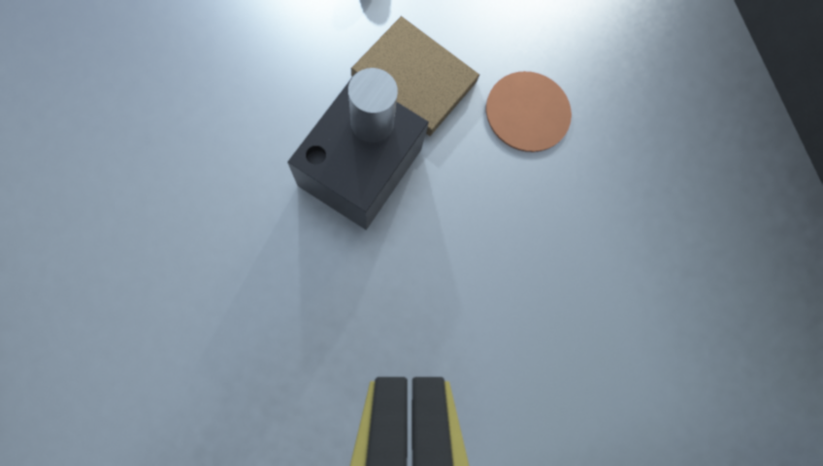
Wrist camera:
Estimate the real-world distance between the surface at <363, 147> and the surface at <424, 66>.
Approx. 5.4 inches.

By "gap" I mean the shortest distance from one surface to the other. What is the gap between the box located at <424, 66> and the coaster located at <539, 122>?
Approx. 0.7 inches.

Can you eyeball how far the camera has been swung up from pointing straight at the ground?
Approx. 14 degrees.

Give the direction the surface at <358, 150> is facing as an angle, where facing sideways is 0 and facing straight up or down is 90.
Approx. 90 degrees.

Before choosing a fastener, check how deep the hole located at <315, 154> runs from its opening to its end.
Approx. 0.5 inches.

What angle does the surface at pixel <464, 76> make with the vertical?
Approx. 90 degrees.

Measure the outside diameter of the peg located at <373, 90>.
Approx. 1.5 inches.

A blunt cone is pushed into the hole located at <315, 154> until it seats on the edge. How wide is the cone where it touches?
Approx. 0.7 inches.

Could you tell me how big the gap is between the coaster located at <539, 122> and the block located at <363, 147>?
Approx. 3.1 inches.

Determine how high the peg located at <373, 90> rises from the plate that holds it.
Approx. 2.3 inches.

